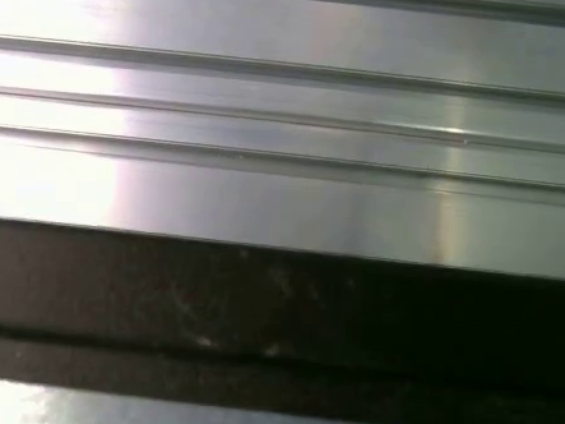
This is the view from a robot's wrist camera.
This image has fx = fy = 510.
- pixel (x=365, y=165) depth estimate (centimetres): 21.9
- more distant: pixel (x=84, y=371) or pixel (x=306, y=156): pixel (x=306, y=156)
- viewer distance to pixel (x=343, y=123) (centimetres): 21.9
